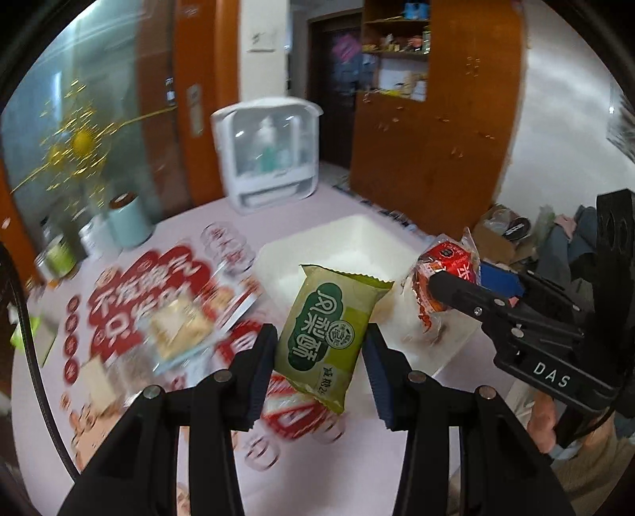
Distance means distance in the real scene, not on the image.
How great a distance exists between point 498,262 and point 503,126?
2.971 ft

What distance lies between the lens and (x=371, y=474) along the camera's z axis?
21.8 centimetres

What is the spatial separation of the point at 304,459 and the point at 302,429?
4.4 cm

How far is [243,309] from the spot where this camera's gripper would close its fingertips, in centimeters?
25.7

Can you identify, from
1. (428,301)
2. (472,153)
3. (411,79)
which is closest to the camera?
(428,301)

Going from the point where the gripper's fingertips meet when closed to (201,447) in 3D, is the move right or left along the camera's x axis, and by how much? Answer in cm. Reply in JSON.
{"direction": "left", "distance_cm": 2.9}

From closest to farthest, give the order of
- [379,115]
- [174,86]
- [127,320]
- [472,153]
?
[127,320] < [174,86] < [472,153] < [379,115]

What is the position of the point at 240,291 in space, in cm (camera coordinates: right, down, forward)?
(-12.0, 3.6, 37.7)

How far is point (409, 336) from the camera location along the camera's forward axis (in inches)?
13.74

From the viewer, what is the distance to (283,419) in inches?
10.89

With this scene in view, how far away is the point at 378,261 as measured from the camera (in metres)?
0.487

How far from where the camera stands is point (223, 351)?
347mm

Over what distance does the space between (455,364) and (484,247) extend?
136.1 cm

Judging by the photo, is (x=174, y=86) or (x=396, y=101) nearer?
(x=174, y=86)

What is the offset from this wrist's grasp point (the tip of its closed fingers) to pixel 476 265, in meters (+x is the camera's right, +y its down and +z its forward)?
(0.115, -0.038, 0.016)

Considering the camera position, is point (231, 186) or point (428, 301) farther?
point (231, 186)

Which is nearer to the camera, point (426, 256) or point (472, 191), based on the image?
point (426, 256)

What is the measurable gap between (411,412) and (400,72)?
2494 millimetres

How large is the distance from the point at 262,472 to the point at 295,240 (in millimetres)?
369

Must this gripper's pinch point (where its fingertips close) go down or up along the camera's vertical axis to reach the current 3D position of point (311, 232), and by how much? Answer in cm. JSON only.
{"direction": "up", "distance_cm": 10.2}

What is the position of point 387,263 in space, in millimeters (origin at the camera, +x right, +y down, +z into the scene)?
(140, -12, 463)

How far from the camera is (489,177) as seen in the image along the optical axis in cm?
126.1

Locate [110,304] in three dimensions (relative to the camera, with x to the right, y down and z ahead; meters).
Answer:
(-0.446, 0.077, 0.388)

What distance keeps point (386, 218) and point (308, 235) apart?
0.305m

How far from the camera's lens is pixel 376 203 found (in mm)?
2217

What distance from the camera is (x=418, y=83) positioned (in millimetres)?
1388

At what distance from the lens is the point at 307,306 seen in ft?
0.382
